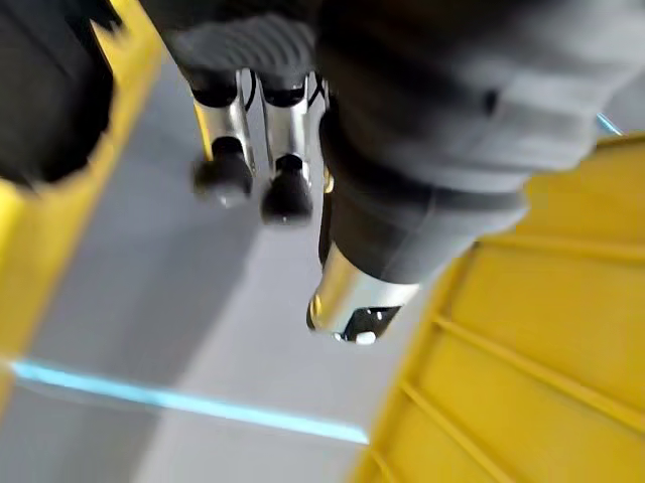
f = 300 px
Q: The spot at x=283, y=56 closer than 4 centimetres to the lens?
Options: No | Yes
A: No
Q: Tell me: the spot at x=351, y=385 or the spot at x=374, y=149, which is nearer the camera?
Options: the spot at x=374, y=149 | the spot at x=351, y=385
A: the spot at x=374, y=149
Q: whats closer to the camera the spot at x=454, y=172 or the spot at x=395, y=302
Options: the spot at x=395, y=302 | the spot at x=454, y=172
A: the spot at x=454, y=172
Q: How far off is the spot at x=138, y=400 from whoever took this picture?
Options: 159.3 centimetres | 108.1 centimetres | 73.3 centimetres | 49.8 centimetres
A: 73.3 centimetres
Q: What's the depth to the spot at x=194, y=299?
Options: 11.3 centimetres | 21.3 centimetres | 40.1 centimetres | 75.5 centimetres
A: 75.5 centimetres
